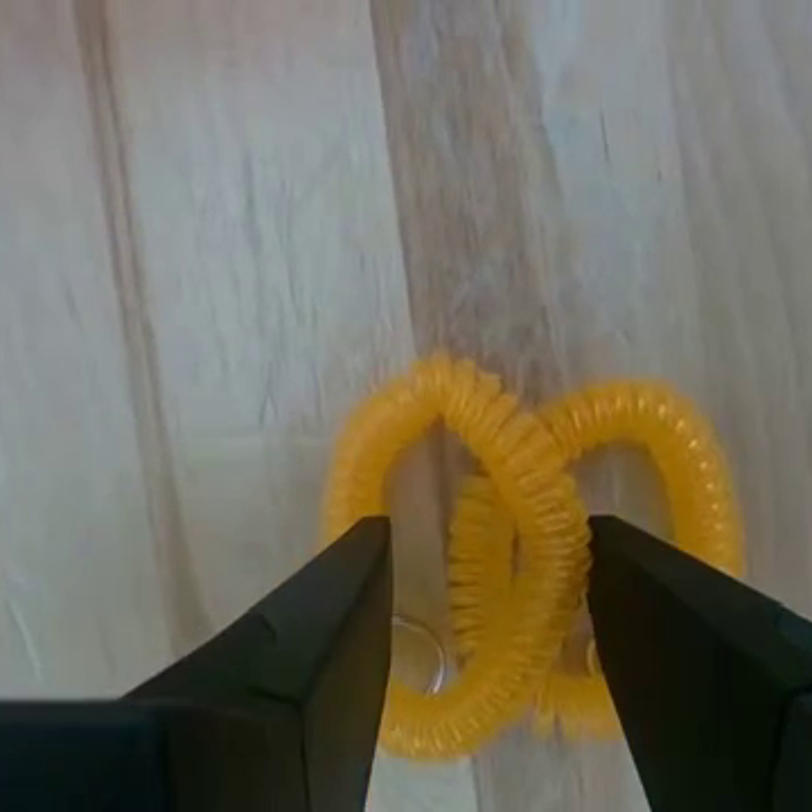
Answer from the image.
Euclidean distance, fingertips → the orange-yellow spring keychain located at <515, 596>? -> 0.011 meters.
